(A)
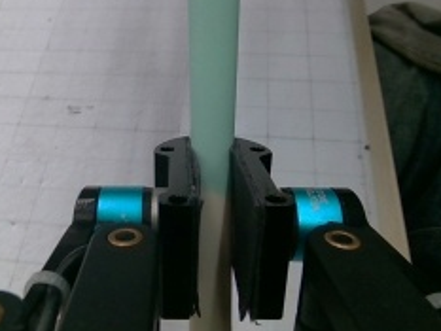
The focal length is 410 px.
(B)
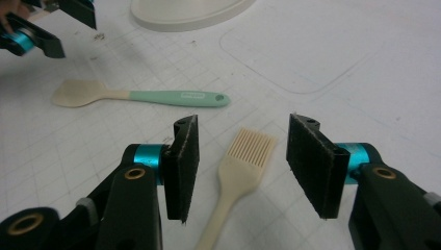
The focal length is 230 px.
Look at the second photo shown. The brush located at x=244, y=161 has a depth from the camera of 16 centimetres.
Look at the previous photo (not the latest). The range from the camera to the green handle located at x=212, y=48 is 9 centimetres.
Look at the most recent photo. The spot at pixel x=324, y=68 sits 22 centimetres from the camera.
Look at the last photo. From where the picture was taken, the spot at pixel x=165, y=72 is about 26 centimetres away.
